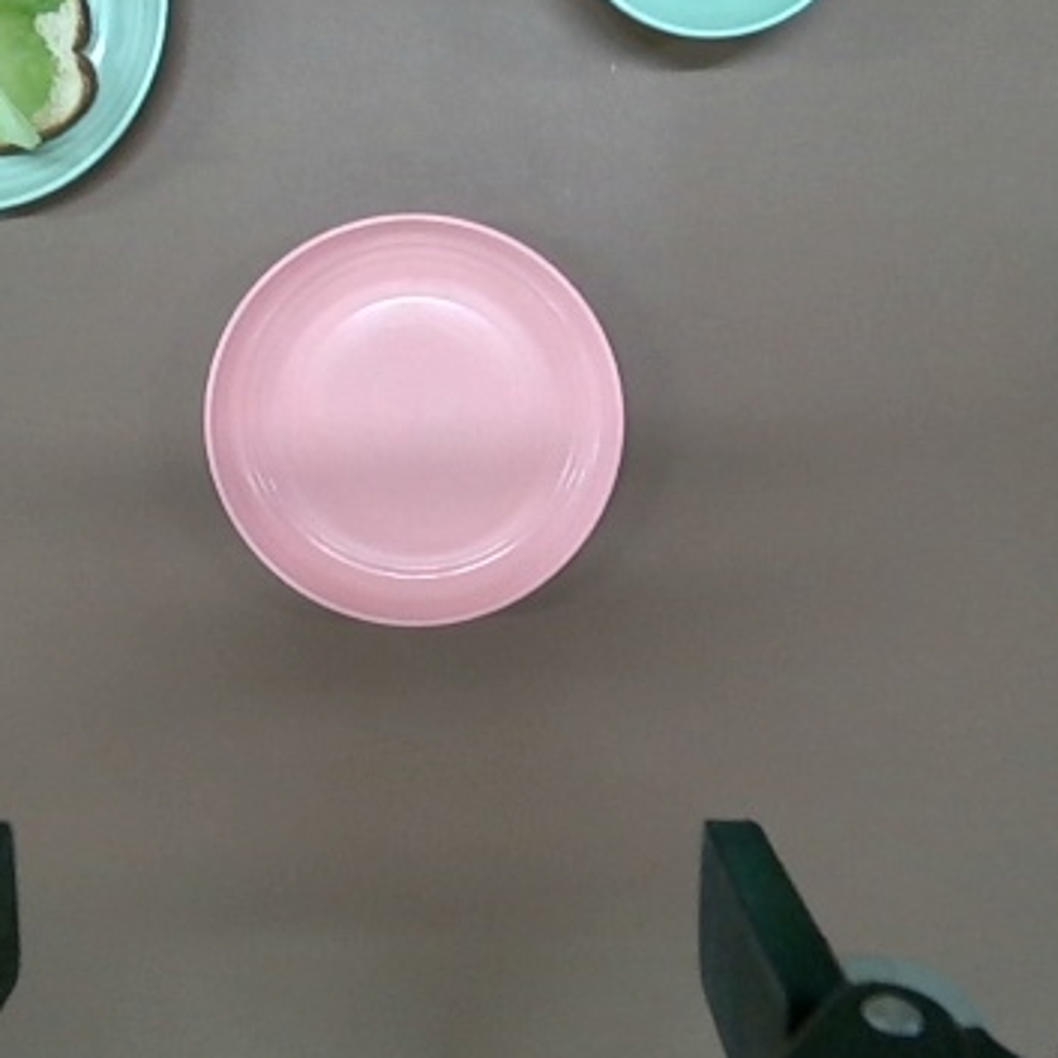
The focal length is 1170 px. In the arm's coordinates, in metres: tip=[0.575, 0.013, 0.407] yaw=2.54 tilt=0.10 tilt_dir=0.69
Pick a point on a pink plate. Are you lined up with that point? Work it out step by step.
Pink plate: at (418, 421)
Going straight down, the gripper lands at: (436, 384)
Offset right in the image ≈ -0.009 m
Offset up in the image ≈ -0.018 m
Image right, in the arm's axes = (cos(yaw), sin(yaw)) = (cos(2.54), sin(2.54)) = (-0.824, 0.566)
Image up, in the arm's axes = (-sin(yaw), cos(yaw)) = (-0.566, -0.824)
Move = offset right × image right + offset up × image up = -0.009 × (-0.824, 0.566) + (-0.018) × (-0.566, -0.824) = (0.018, 0.010) m
Target = tip + move = (0.575, 0.013) + (0.018, 0.010) = (0.593, 0.023) m
Length of the move = √(0.018² + 0.010²) = 0.021 m
Lined up (within 0.02 m)? 0.021 ≥ 0.02, so no
